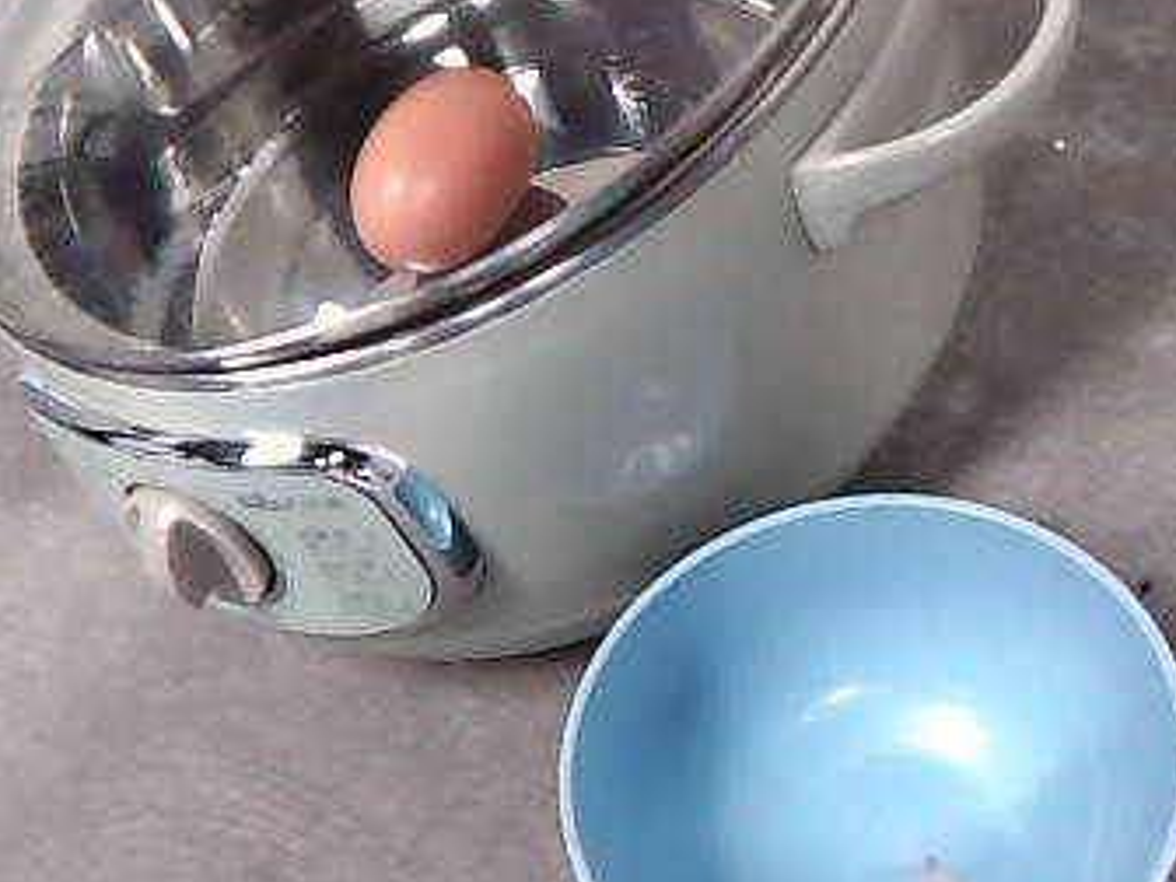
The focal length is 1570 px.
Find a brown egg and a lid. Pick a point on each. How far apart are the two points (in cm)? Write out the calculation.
Brown egg: pixel (442, 173), depth ≈ 40.2 cm
Lid: pixel (162, 92), depth ≈ 45.5 cm
Offset across the image ≈ 8.7 cm
Depth offset = 45.5 - 40.2 = 5.3 cm
Distance = √(offset across the image² + depth offset²) = √(8.7² + 5.3²) = 10.2 cm
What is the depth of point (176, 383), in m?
0.333
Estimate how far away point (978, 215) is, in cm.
38.4
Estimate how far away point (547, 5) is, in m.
0.455
